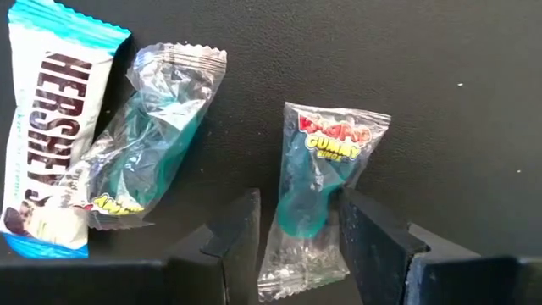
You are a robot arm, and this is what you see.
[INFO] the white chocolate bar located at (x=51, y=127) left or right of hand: Left.
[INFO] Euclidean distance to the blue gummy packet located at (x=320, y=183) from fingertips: 1.5 cm.
